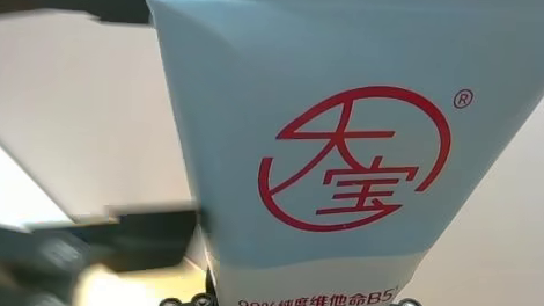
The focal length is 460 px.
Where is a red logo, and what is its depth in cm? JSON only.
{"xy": [366, 186], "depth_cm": 9.5}
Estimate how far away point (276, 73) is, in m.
0.07
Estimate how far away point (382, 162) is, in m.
0.09
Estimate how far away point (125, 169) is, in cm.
52.4
